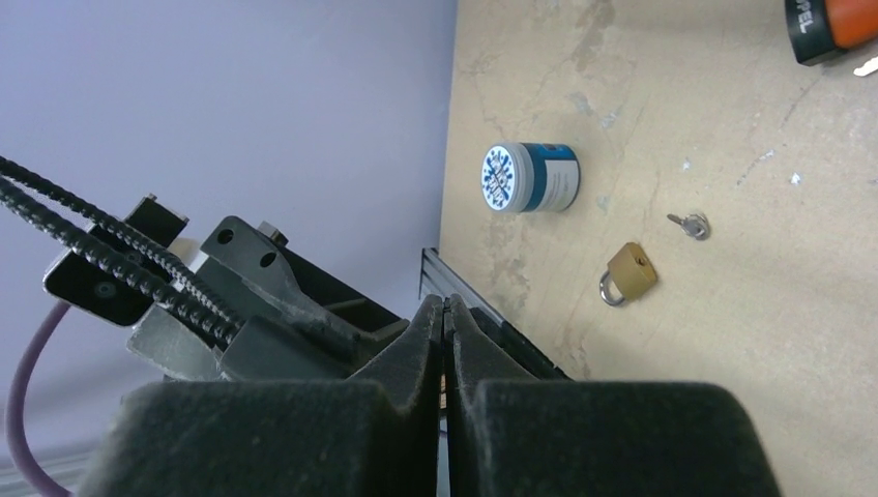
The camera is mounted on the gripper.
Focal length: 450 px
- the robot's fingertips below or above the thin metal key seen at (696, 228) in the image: Below.
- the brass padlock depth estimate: 349 millimeters.
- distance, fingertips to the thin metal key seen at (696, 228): 235 millimeters.
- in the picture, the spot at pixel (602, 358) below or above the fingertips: Below.
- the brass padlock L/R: Right.
